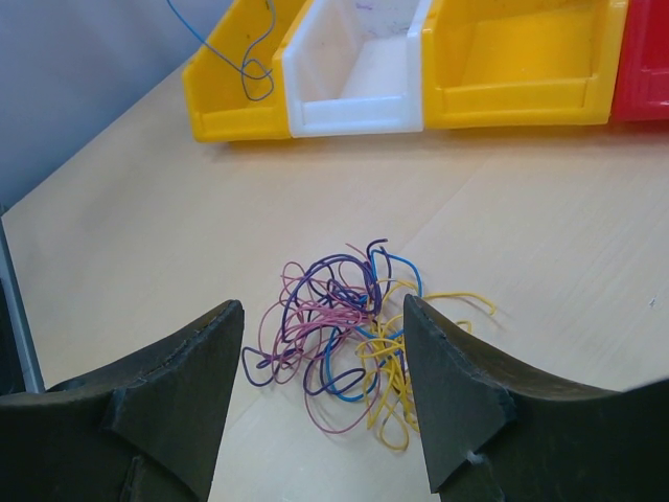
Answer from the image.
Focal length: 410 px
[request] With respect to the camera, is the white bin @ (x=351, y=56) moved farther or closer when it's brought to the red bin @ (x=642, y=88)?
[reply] closer
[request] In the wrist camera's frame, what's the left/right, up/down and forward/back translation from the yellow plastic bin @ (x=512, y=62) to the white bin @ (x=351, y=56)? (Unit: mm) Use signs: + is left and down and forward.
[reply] [+134, -42, +80]
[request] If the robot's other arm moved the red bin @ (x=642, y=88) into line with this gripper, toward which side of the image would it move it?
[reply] left
